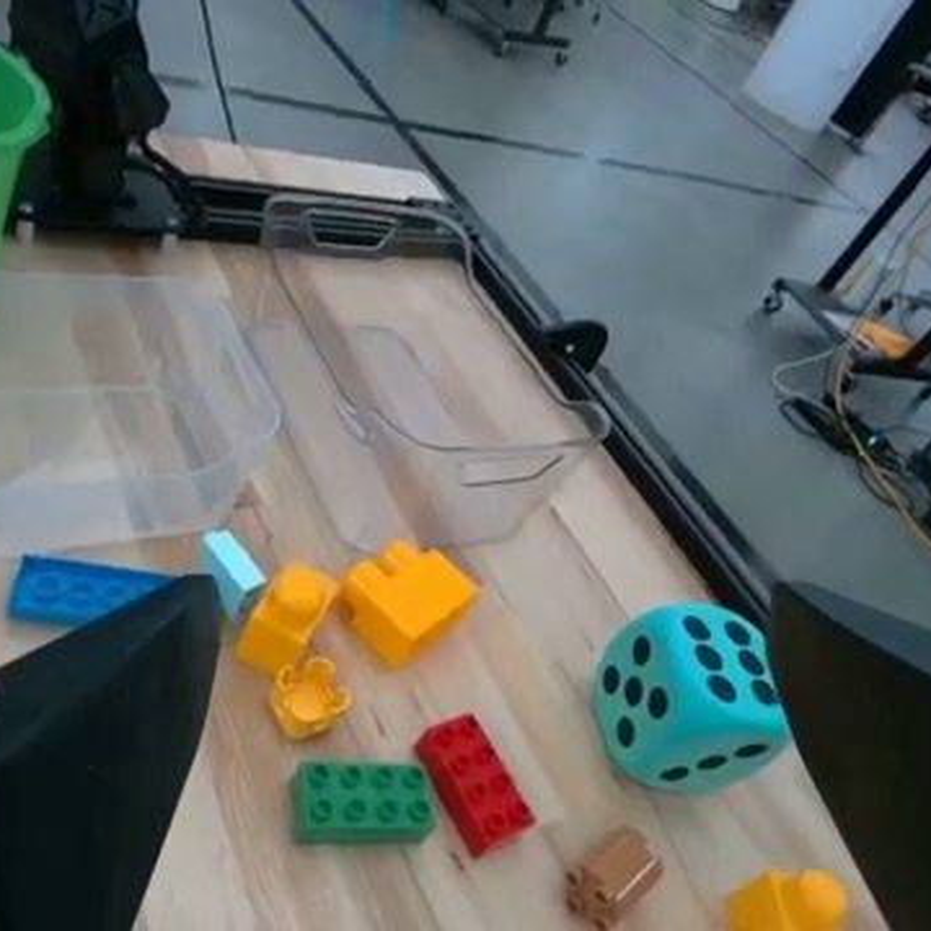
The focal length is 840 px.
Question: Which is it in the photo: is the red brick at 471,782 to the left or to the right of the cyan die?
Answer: Left.

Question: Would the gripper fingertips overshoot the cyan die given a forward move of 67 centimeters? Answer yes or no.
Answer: Yes.

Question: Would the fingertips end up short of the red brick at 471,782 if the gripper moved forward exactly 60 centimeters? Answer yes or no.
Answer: No.

